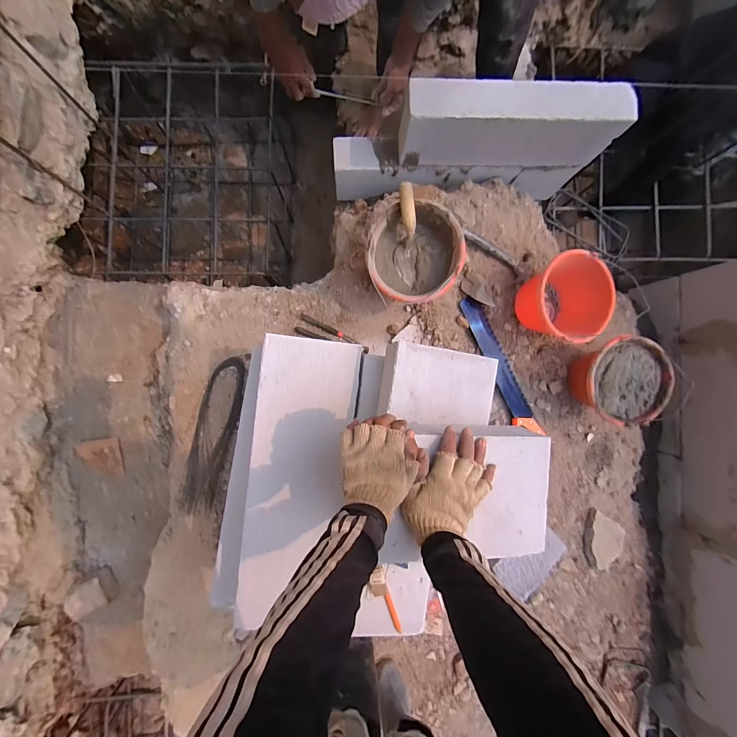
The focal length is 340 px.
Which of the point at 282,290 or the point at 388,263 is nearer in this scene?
the point at 388,263

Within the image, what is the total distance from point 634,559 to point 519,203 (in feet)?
3.954

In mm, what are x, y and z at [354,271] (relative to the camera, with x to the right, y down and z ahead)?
(-40, -284, 996)

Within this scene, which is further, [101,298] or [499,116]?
[101,298]

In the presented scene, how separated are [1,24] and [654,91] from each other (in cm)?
213.8

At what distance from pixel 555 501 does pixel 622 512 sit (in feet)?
0.759

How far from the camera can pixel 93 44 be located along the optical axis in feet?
4.641

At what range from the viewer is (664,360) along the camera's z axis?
0.934 meters

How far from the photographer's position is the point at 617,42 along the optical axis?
141.0 cm

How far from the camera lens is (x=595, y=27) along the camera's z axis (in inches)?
53.71

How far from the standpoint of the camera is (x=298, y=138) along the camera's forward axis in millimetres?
1821

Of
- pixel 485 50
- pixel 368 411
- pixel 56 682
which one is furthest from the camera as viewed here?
pixel 56 682

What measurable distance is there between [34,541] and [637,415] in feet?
6.097

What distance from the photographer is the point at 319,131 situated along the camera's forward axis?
176.2cm

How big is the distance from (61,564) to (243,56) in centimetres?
217.2

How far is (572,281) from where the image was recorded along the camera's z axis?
1.006m

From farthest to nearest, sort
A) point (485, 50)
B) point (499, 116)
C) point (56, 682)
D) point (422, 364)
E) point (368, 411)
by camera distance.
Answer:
1. point (56, 682)
2. point (485, 50)
3. point (499, 116)
4. point (368, 411)
5. point (422, 364)

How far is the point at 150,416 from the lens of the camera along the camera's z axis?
3.947 feet

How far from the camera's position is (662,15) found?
1.348 metres

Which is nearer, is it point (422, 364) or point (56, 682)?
point (422, 364)

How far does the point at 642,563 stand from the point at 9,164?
237.0 cm

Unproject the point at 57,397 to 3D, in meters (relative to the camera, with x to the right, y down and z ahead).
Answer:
(-1.069, 0.099, 1.172)

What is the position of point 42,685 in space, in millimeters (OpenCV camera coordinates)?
(-1035, 1006, 1080)
